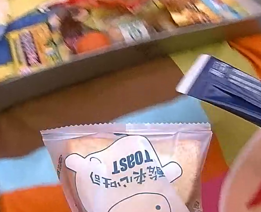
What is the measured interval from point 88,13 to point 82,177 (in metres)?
0.278

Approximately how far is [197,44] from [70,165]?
220mm

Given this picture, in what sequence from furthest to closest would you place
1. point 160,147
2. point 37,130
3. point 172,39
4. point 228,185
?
point 172,39 → point 37,130 → point 228,185 → point 160,147

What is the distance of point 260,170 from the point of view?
22.8cm

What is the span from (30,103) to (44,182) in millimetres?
102

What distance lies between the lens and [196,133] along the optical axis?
0.532 feet

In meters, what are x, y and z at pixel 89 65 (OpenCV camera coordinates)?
(-0.040, -0.040, 0.284)

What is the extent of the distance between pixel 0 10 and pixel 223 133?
0.361 m

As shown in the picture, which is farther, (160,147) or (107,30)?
(107,30)

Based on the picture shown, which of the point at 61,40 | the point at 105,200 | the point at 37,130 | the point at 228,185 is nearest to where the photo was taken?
the point at 105,200

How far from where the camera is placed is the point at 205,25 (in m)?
0.296

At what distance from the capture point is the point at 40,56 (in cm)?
30.9

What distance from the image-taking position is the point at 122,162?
0.141 m

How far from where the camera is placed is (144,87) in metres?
0.282

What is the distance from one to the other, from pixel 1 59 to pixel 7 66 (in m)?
0.018

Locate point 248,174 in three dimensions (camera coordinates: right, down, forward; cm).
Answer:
(10.0, 5.6, 22.8)

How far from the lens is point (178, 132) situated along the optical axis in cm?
15.9

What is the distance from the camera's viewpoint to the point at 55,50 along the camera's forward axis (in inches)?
12.48

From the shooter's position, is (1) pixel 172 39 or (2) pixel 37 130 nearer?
(2) pixel 37 130

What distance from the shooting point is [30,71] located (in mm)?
265

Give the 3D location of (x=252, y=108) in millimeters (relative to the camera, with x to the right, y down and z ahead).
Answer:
(88, 0, 200)

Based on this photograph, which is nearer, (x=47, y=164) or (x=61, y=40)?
(x=47, y=164)

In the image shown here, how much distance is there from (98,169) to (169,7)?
23.2 centimetres
